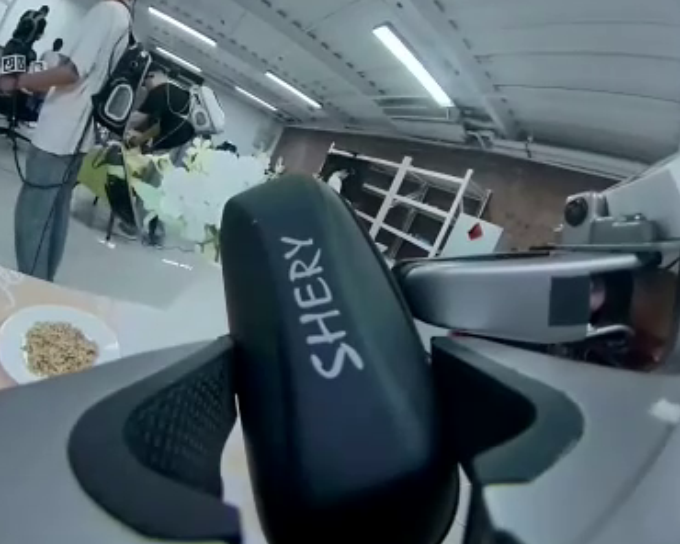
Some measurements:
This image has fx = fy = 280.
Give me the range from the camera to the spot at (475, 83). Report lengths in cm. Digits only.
211.1

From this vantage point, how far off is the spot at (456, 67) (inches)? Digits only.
77.6

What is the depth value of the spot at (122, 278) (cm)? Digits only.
164.3

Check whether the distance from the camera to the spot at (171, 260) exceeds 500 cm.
No.

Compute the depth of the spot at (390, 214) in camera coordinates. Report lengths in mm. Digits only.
4177

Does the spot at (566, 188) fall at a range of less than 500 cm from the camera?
Yes.

